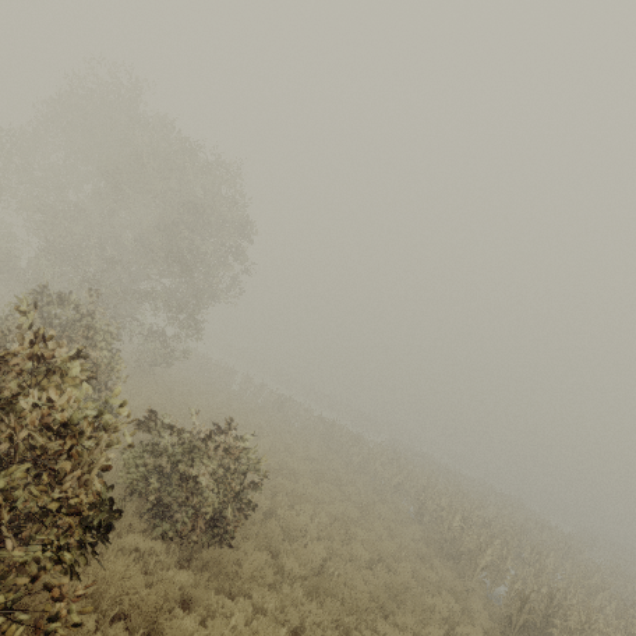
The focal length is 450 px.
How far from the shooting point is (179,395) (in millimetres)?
21073

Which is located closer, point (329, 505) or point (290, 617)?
point (290, 617)

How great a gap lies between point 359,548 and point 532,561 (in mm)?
11111

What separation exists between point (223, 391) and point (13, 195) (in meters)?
16.5

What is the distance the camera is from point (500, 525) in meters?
23.2

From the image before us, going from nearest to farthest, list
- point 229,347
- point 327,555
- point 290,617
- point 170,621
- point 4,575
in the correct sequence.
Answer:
point 4,575, point 170,621, point 290,617, point 327,555, point 229,347

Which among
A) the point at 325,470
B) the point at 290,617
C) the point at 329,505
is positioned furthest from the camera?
the point at 325,470

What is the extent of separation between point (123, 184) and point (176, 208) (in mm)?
2739

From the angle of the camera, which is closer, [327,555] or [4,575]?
[4,575]

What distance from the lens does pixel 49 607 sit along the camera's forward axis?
4970 mm

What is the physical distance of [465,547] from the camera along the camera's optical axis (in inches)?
674

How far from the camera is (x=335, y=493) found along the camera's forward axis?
59.3 ft

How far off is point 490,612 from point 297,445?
37.0ft

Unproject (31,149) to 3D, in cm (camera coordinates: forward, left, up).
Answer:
(2576, 1707, 1001)

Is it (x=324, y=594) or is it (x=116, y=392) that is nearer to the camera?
(x=116, y=392)

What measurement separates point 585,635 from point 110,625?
12.3 m

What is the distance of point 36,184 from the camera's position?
86.2 feet

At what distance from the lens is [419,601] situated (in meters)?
11.3

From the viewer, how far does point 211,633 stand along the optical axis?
699 centimetres

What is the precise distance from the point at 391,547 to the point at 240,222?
642 inches

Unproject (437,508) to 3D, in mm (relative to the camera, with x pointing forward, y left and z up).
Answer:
(20444, -5281, -8444)

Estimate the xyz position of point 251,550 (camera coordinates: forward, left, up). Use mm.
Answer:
(9823, 1438, -4964)
